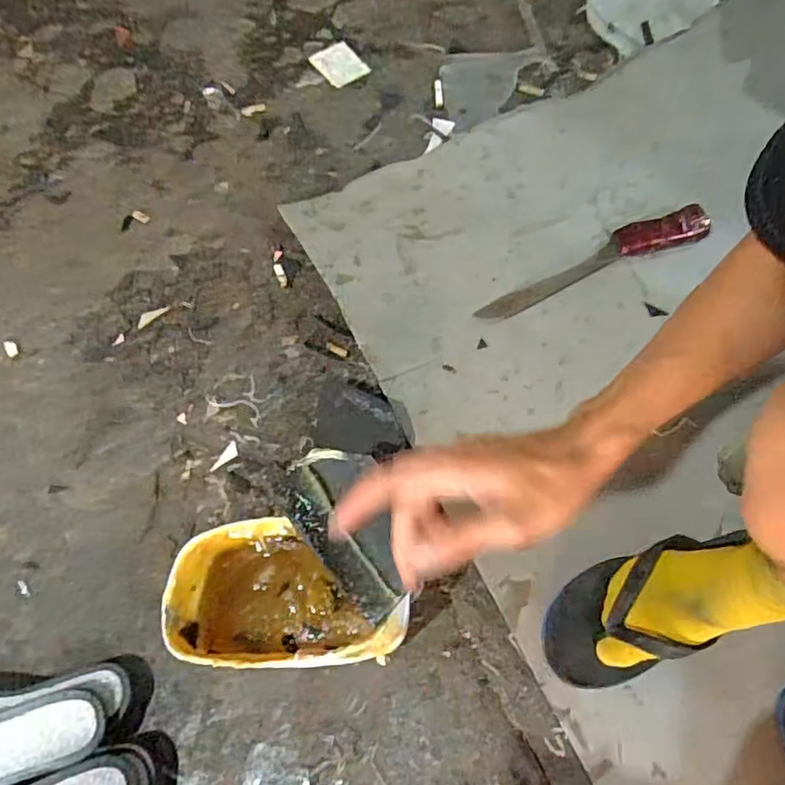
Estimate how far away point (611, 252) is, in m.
0.72
